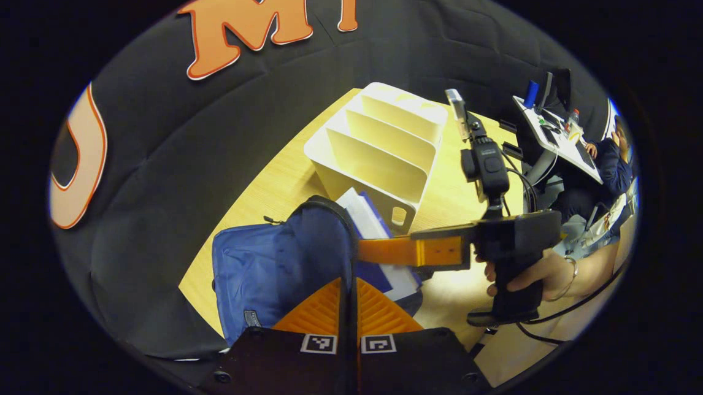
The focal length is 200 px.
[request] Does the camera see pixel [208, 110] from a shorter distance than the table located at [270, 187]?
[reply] Yes.
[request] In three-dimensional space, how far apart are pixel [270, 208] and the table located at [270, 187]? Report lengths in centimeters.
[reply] Looks like 8.0 centimeters.
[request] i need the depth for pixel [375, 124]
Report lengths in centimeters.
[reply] Around 43.0 centimeters.
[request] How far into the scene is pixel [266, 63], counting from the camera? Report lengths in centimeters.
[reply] 33.6 centimeters from the camera.
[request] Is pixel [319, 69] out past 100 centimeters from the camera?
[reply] No.
